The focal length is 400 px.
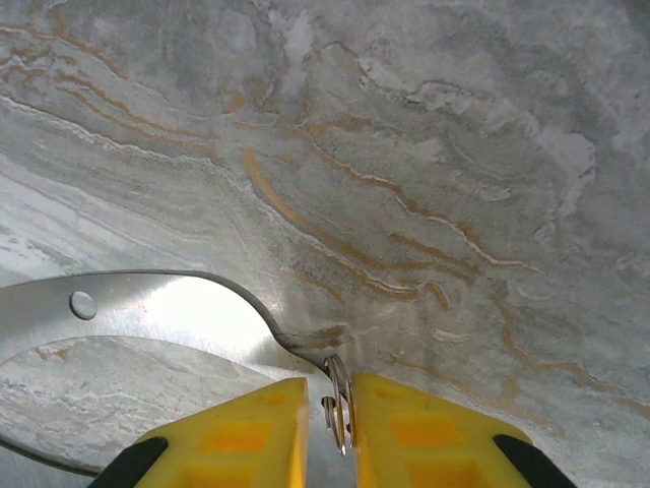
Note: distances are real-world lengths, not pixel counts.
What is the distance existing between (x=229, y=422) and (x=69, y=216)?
2.89 inches

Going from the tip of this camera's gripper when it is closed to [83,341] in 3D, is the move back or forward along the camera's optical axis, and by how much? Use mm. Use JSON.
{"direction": "forward", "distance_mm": 24}

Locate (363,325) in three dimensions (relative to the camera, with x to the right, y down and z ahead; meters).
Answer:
(0.009, 0.020, 0.100)

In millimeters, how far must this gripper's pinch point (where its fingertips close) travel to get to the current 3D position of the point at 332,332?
15

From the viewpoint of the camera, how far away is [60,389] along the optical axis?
0.12 metres

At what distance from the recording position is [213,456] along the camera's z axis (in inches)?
2.35

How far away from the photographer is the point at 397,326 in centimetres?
9.8

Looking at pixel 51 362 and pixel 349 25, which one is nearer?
pixel 349 25

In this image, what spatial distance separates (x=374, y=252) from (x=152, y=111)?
2.44 inches

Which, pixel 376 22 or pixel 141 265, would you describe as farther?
pixel 141 265

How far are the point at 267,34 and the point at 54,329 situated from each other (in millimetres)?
105

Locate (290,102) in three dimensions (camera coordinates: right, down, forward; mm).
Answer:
(-8, -31, 87)

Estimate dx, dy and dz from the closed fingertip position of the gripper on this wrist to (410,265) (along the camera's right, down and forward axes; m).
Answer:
(0.019, -0.030, 0.000)

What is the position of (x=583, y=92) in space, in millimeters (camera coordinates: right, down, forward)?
(50, -30, 77)

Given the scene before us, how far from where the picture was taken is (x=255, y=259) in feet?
0.33

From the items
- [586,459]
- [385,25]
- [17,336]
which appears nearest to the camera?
[385,25]

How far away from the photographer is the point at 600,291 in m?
0.09

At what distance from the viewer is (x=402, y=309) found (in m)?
0.10

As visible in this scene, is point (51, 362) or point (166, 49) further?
point (51, 362)

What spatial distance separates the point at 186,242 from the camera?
102mm

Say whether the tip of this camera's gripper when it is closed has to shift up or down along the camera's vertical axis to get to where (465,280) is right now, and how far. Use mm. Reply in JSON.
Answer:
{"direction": "up", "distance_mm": 27}

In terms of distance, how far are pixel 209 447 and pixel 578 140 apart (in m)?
0.09

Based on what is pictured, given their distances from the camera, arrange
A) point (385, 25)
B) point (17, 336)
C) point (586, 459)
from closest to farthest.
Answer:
point (385, 25), point (586, 459), point (17, 336)

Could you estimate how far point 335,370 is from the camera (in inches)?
4.10

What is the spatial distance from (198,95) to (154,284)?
51 millimetres

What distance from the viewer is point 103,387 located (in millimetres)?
122

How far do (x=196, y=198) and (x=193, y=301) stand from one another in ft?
0.09
